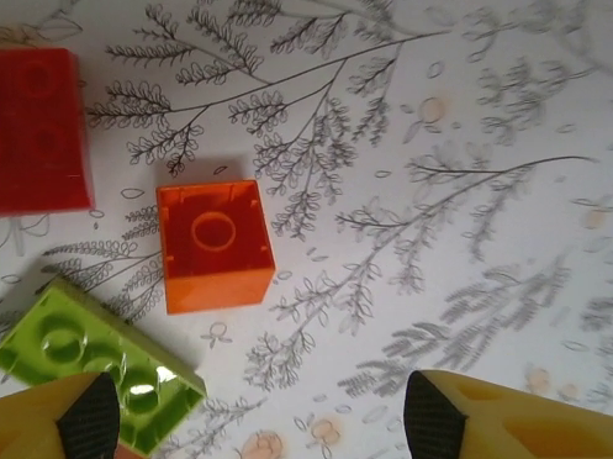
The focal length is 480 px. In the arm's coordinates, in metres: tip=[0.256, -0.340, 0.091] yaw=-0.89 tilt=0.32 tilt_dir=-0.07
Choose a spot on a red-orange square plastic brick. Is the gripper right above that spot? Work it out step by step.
Red-orange square plastic brick: pixel (218, 265)
Where the gripper would land: (222, 297)
Offset right in the image ~ -0.001 m
Offset up in the image ~ 0.011 m
Image right, in the arm's axes = (cos(yaw), sin(yaw)) = (cos(-0.89), sin(-0.89)) = (0.629, -0.777)
Image up, in the arm's axes = (-sin(yaw), cos(yaw)) = (0.777, 0.629)
Move = offset right * image right + offset up * image up = -0.001 * (0.629, -0.777) + 0.011 * (0.777, 0.629) = (0.008, 0.008) m
Goal = tip + move = (0.256, -0.340) + (0.008, 0.008) = (0.264, -0.332) m
Distance to move = sqrt(0.008**2 + 0.008**2) = 0.011 m
Lined up (within 0.02 m)? 0.011 < 0.02, so yes
